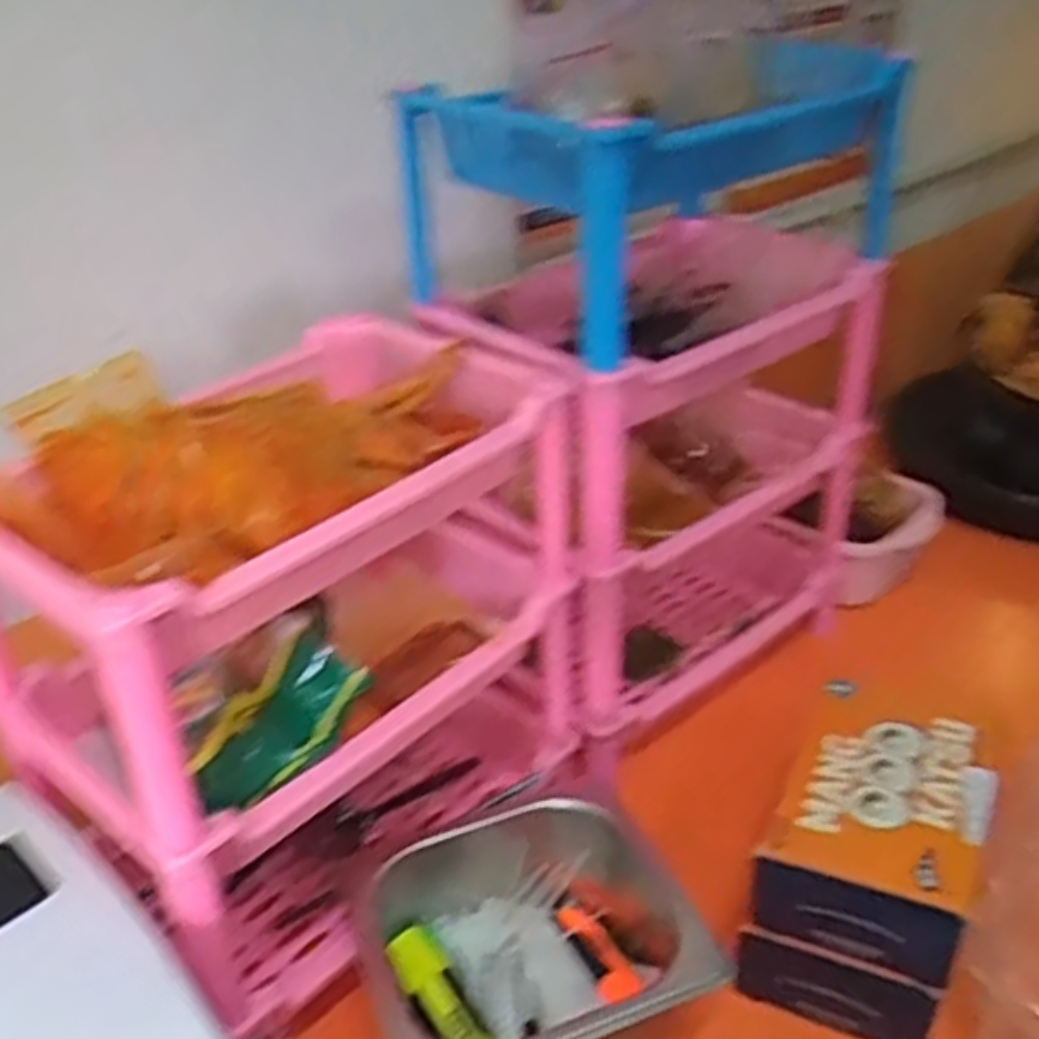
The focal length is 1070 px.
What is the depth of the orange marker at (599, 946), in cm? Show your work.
Edges: (570, 901), (628, 998)
Actual size across the view: about 6.8 cm
Apparent size = sqrt((628 - 570)^2 + (998 - 901)^2) = 113 px
Depth = focal length * actual size / apparent size = 1070 * 6.8 / 113 = 64.4 cm
